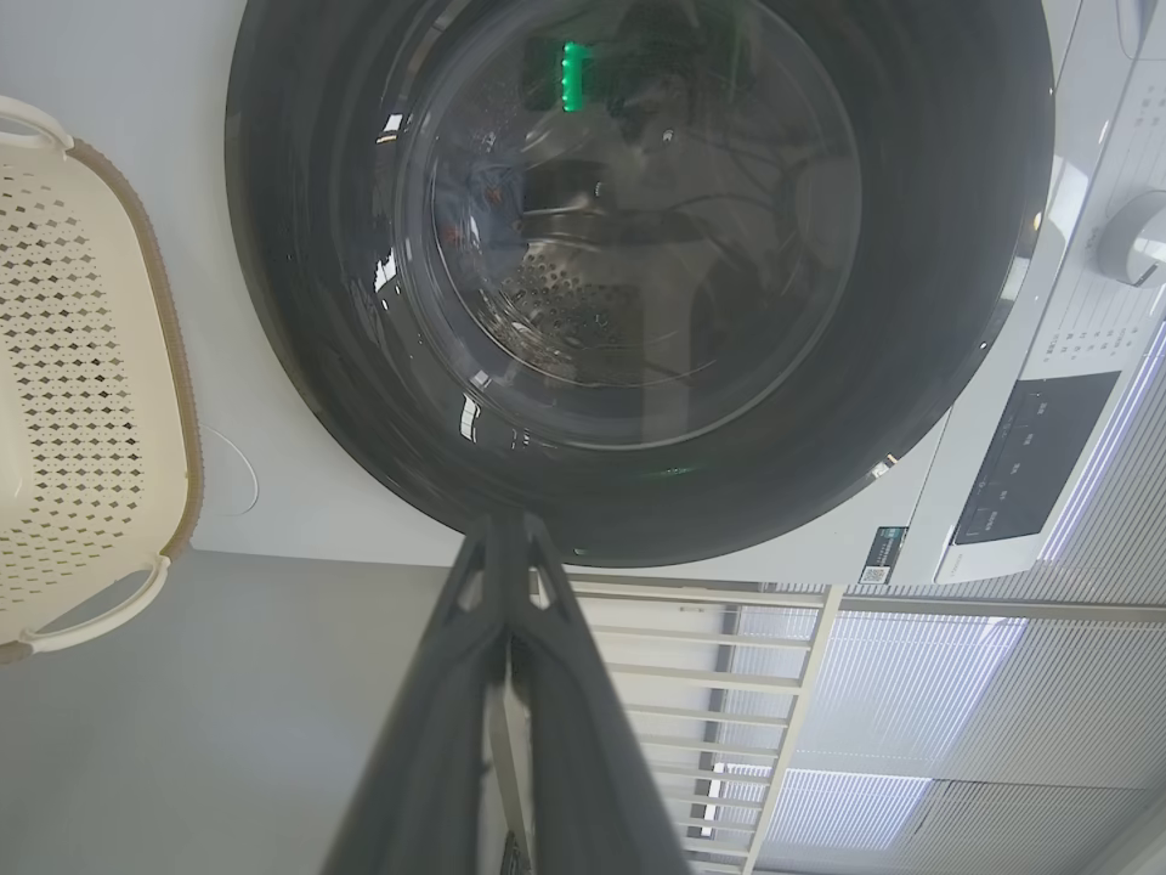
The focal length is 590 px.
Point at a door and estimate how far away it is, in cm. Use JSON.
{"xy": [330, 304], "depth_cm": 40.2}
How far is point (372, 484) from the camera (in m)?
0.524
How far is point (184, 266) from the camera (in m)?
0.440
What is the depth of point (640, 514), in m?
0.440
